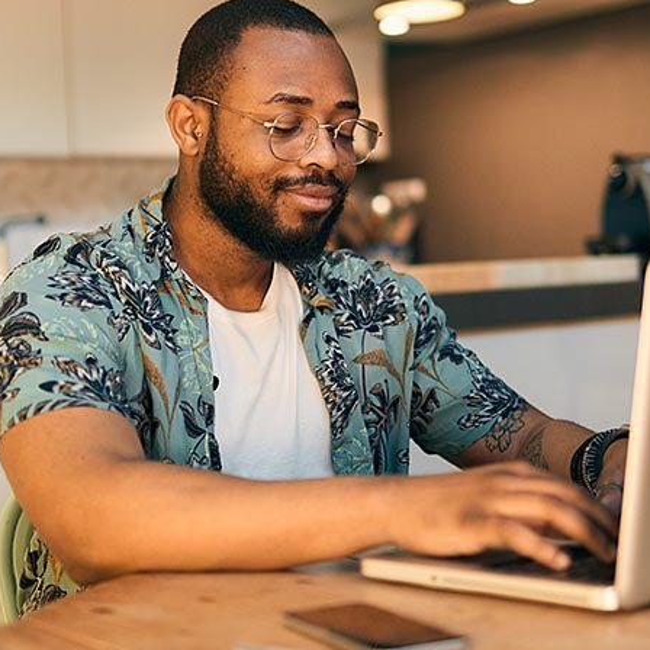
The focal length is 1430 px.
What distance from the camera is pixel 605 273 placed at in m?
3.02

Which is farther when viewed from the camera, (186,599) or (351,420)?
(351,420)

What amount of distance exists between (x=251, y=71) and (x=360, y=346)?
357 mm

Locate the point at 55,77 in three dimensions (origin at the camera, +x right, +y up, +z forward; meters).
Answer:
(-0.82, 0.76, 4.38)

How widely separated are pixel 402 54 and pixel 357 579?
4.11 metres

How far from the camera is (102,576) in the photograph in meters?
1.28

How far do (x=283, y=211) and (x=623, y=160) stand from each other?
1883mm

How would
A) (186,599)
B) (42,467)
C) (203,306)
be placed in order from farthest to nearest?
1. (203,306)
2. (42,467)
3. (186,599)

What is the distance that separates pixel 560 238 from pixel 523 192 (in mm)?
218

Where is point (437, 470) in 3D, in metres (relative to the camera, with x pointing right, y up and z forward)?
(0.20, -0.26, 2.61)

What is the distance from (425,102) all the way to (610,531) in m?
4.00

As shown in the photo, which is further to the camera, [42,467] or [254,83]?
[254,83]

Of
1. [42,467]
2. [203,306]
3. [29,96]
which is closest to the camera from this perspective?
[42,467]

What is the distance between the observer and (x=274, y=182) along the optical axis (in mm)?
1666

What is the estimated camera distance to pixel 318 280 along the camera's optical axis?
5.83ft

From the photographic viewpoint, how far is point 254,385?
166 centimetres

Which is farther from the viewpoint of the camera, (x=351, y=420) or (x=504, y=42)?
(x=504, y=42)

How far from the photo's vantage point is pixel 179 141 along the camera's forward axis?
1.74m

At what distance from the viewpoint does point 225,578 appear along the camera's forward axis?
118cm

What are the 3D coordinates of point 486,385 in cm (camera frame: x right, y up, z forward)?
(21, -8, 182)

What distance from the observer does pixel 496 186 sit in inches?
186

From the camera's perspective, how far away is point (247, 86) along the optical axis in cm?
167

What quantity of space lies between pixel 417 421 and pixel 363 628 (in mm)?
902
